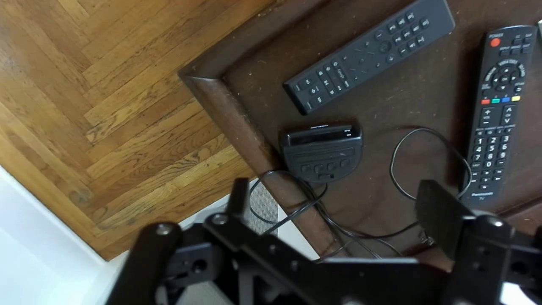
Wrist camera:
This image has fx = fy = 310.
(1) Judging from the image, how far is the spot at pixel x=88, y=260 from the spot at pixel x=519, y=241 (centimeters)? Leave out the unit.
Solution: 156.3
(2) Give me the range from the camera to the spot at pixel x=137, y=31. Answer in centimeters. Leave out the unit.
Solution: 97.0
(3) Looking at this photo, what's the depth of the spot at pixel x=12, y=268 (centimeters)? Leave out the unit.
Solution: 107.6
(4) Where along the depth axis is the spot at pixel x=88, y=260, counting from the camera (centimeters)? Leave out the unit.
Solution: 133.3
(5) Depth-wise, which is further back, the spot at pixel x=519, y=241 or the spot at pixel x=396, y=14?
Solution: spot at pixel x=396, y=14
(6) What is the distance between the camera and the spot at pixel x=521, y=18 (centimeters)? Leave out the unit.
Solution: 32.7
